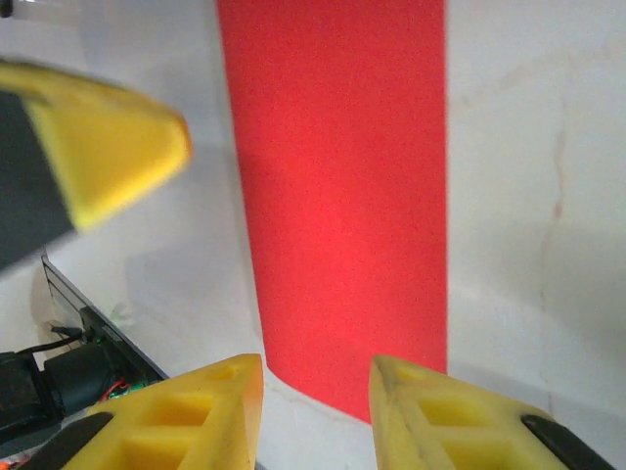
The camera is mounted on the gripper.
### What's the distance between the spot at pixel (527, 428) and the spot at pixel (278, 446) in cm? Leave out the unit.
19.9

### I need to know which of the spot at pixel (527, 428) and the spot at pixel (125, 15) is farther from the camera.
spot at pixel (125, 15)

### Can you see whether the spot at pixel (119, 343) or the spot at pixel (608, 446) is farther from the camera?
spot at pixel (119, 343)

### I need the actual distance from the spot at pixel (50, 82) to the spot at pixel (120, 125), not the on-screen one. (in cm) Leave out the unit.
3.2

